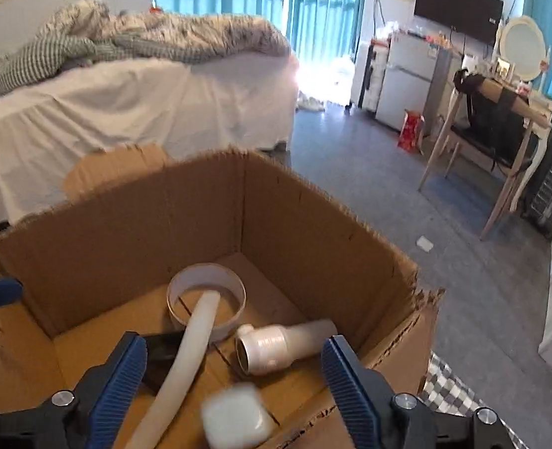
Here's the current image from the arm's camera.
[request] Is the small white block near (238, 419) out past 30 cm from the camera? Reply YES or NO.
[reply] NO
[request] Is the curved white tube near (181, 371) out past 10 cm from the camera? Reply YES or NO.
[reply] YES
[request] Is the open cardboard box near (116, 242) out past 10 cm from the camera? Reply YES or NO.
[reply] YES
